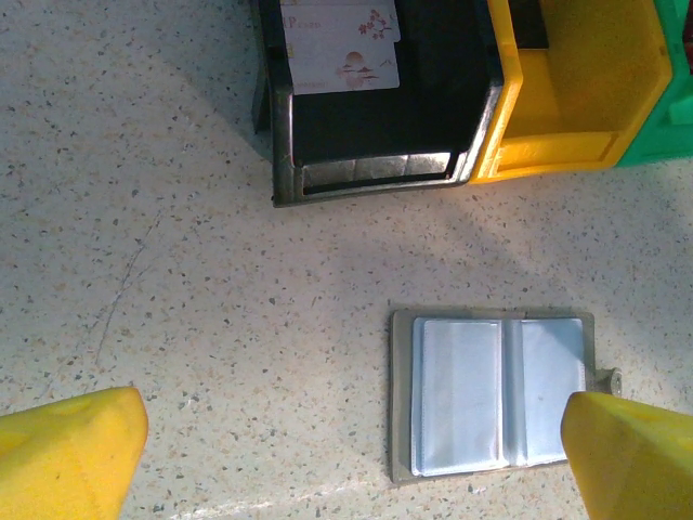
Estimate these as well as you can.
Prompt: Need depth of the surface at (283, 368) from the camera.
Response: 0.244 m

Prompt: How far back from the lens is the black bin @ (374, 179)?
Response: 0.237 m

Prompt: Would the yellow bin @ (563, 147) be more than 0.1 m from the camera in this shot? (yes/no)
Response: Yes

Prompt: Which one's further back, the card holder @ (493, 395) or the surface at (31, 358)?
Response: The card holder @ (493, 395)

